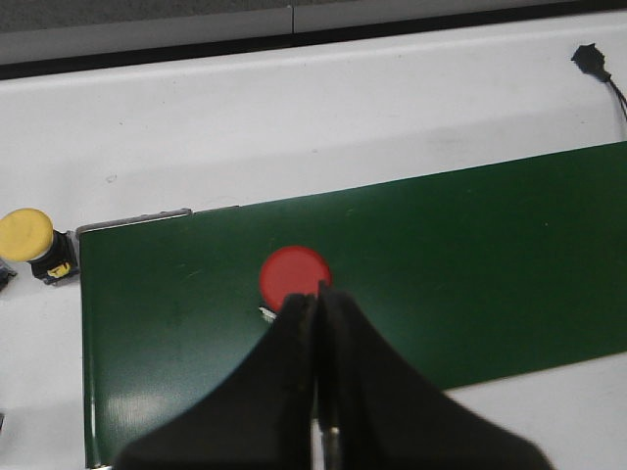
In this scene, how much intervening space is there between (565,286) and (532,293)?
0.080 feet

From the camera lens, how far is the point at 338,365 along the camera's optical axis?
0.294ft

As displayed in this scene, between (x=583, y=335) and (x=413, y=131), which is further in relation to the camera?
(x=413, y=131)

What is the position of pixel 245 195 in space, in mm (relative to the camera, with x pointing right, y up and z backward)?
(-60, 16, -418)

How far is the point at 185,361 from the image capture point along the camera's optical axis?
305 mm

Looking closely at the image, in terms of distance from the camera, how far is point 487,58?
486 mm

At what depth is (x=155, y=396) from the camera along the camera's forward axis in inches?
11.68

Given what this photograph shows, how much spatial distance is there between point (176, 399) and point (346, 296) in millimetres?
226

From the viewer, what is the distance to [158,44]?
45.9 centimetres

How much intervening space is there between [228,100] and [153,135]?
77mm

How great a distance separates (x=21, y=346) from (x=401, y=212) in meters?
0.304

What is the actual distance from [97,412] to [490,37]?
47.7 centimetres

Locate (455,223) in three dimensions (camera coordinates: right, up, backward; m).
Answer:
(0.101, -0.007, -0.347)

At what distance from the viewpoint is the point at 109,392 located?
29.6cm

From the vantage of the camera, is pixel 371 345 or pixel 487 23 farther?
pixel 487 23

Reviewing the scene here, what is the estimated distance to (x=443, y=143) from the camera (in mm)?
449

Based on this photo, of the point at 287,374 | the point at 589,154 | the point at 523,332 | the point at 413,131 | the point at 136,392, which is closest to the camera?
the point at 287,374

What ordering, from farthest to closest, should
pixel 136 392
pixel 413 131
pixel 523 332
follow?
pixel 413 131, pixel 523 332, pixel 136 392

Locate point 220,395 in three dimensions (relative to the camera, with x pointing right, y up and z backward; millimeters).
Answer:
(-14, -27, -72)

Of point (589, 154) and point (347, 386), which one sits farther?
point (589, 154)

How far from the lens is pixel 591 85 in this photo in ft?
1.574

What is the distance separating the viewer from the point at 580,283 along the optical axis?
0.334 m

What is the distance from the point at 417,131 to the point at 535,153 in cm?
11.0
